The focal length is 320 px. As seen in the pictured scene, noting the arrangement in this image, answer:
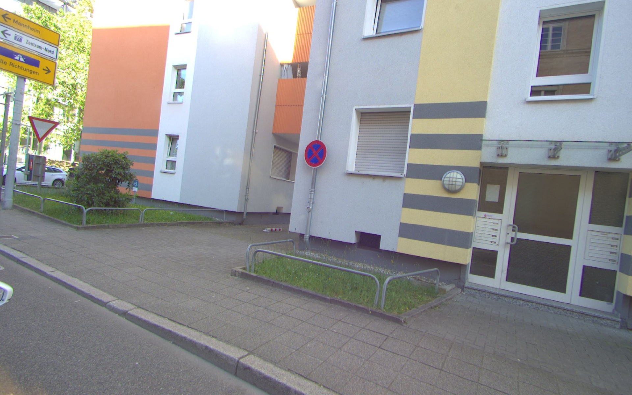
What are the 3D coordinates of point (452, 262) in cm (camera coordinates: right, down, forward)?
(242, 97, 580)

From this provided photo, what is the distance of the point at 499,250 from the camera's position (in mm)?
5825

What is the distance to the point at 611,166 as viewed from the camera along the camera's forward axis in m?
4.85

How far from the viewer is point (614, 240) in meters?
5.08

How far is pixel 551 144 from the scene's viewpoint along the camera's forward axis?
5157 mm

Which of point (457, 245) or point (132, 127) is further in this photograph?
point (132, 127)

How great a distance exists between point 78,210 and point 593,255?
11917 millimetres

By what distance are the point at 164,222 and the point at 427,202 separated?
7.70 meters

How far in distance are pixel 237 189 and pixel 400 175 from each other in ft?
23.7

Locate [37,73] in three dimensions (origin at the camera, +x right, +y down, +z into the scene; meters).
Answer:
(-8.31, -3.80, 9.64)

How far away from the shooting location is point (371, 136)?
276 inches

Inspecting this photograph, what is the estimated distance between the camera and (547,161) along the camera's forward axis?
5.24 meters

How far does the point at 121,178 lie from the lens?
9152 millimetres

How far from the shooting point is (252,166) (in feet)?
40.6

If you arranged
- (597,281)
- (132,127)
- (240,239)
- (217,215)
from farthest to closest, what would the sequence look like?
(132,127), (217,215), (240,239), (597,281)

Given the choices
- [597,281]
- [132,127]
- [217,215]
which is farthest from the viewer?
[132,127]

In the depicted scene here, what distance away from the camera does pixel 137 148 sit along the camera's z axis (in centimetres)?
1429

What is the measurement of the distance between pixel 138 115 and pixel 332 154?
11256 millimetres

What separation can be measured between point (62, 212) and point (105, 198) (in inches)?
47.6

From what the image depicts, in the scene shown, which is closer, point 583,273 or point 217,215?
point 583,273

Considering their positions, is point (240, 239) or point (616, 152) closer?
point (616, 152)

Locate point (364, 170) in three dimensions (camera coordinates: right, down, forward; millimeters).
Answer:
(1027, -759, 7040)

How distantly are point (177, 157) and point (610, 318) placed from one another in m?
13.5
